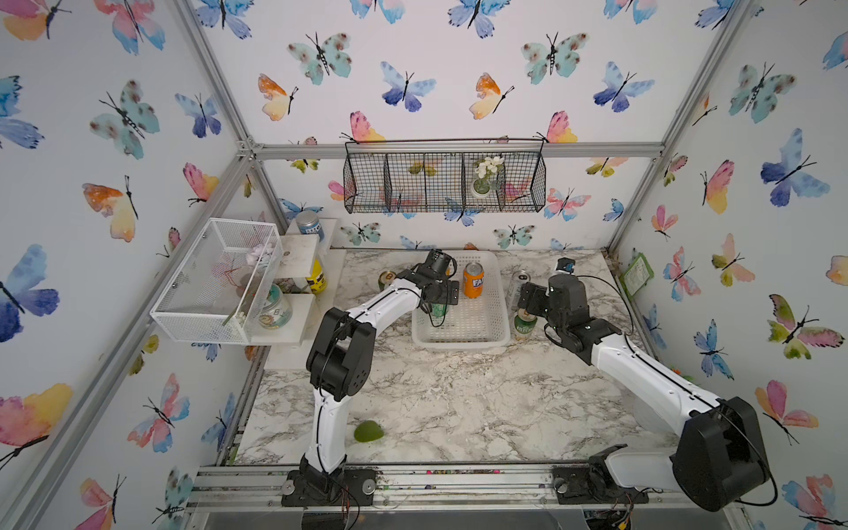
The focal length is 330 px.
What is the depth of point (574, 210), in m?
1.132
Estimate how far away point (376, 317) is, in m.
0.582
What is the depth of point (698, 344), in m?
0.862
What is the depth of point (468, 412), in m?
0.864
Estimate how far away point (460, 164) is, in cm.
95.5
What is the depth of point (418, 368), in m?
0.940
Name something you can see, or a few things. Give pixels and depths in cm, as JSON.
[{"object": "white stepped shelf unit", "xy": [324, 249], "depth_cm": 102.1}, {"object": "green framed card", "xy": [640, 271], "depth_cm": 110.3}, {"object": "green lime fruit", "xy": [371, 429], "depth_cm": 82.1}, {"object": "white flower vase", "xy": [488, 171], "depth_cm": 90.9}]
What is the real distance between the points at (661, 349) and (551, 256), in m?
0.448
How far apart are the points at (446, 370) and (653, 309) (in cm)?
68.2
